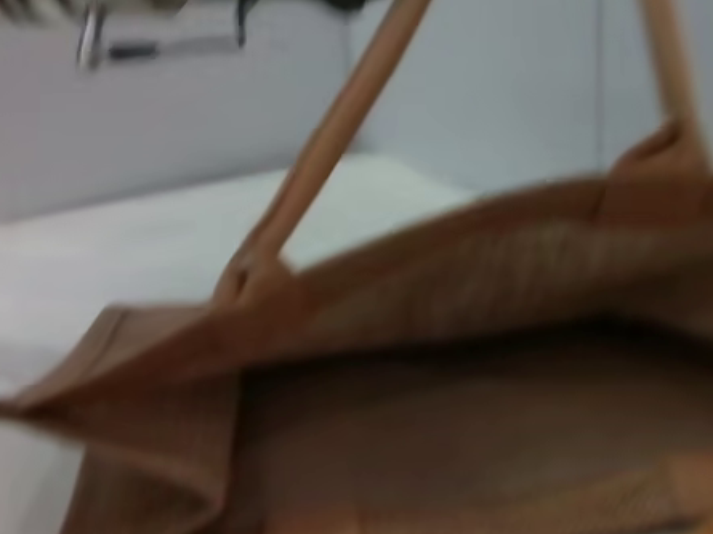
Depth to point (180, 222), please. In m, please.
0.832 m
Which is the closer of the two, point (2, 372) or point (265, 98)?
Point (2, 372)
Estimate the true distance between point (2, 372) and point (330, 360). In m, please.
0.202 m
